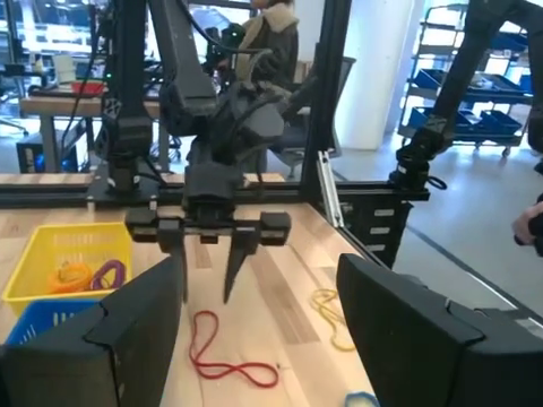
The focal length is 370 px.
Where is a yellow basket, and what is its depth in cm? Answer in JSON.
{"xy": [92, 243], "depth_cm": 46.8}
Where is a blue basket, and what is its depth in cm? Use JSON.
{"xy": [46, 312], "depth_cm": 32.4}
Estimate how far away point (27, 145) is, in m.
2.39
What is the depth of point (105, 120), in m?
0.60
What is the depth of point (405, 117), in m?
4.41
